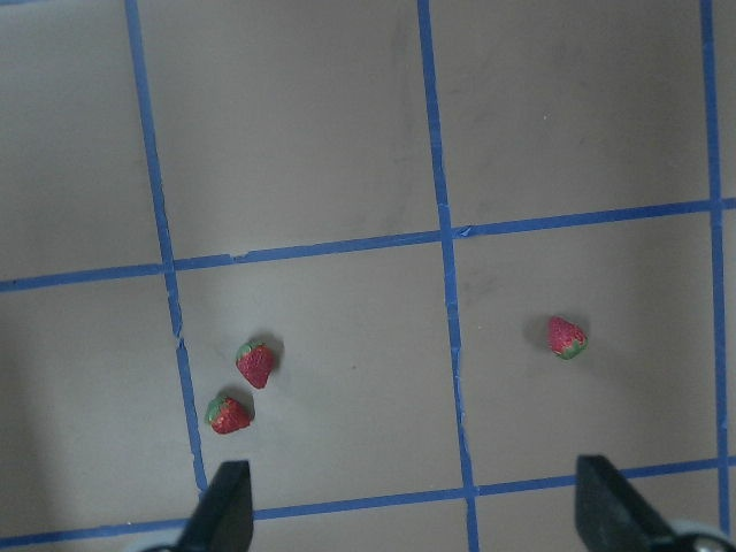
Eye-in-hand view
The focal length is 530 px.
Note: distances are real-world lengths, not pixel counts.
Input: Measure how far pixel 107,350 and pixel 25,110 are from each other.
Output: 214 millimetres
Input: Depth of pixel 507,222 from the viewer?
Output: 462 millimetres
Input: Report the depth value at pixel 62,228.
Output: 459 millimetres
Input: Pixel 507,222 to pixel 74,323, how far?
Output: 390 millimetres
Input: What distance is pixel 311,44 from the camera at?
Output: 442 millimetres
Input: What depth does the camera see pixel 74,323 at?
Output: 469 millimetres
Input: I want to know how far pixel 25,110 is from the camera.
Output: 446 millimetres
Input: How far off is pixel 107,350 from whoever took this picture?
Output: 472 millimetres
